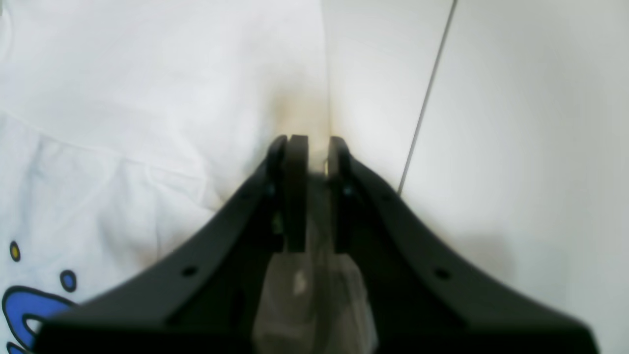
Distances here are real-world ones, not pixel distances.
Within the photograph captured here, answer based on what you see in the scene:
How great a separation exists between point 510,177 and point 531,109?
0.032 meters

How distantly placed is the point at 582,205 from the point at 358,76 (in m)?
0.120

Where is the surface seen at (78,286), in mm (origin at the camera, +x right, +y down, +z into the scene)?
(-121, 56, 135)

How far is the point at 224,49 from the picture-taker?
128 mm

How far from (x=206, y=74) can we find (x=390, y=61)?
0.087 metres

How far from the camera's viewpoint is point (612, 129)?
12.2 cm

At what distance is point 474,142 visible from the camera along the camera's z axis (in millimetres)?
125

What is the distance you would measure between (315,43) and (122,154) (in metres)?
0.108

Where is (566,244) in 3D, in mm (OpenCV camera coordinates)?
(118, 31, 125)

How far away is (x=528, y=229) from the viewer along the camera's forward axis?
126 mm

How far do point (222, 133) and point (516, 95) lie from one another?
0.453ft

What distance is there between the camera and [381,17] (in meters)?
0.124

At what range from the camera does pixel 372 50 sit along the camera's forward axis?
124 millimetres

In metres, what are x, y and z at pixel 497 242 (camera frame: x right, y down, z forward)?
(0.086, 0.031, 0.127)

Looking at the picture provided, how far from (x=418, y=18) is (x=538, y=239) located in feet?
0.385

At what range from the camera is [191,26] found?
12.8 cm

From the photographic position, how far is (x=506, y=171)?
0.409 feet

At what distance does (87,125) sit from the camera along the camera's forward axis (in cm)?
13.3
